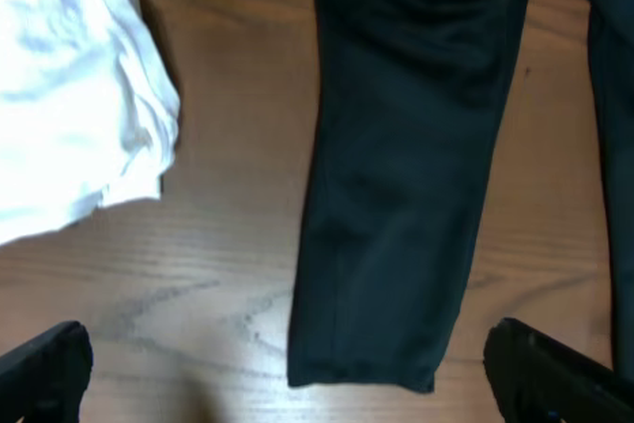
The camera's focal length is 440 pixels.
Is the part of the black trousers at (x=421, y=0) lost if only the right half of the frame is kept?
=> no
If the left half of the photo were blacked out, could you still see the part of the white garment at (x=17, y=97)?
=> no
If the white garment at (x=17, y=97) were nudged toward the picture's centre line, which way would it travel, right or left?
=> right
